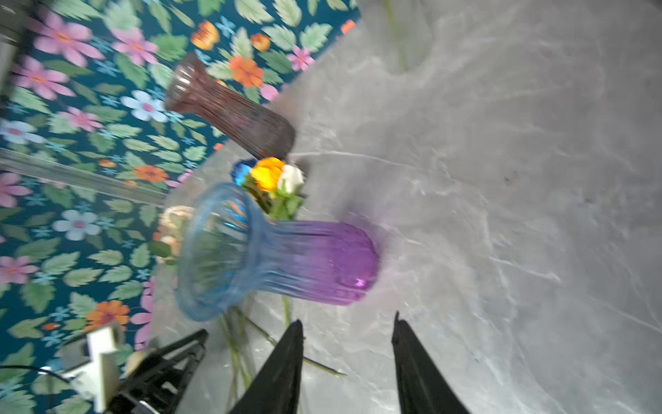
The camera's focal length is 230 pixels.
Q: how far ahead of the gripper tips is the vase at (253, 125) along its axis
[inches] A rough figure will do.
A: In the gripper's forward direction, the gap from the tips to the vase at (253, 125) measures 15 inches.
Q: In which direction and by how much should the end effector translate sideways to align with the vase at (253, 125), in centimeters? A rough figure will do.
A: In the left-right direction, the vase at (253, 125) is displaced from the claw by 17 centimeters left.
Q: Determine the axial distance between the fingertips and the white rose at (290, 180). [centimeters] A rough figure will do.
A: The remaining forward travel before the fingers are even with the white rose at (290, 180) is 34 centimeters.
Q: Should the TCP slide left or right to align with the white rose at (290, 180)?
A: To reach the white rose at (290, 180), the hand has to go left.
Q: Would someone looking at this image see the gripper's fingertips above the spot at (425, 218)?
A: No.
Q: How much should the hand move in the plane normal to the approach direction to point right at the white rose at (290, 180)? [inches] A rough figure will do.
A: In the tool frame, pointing the fingers straight at the white rose at (290, 180) calls for a shift of 4 inches left and 3 inches down.
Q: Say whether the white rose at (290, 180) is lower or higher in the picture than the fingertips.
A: In the picture, the white rose at (290, 180) appears higher than the fingertips.
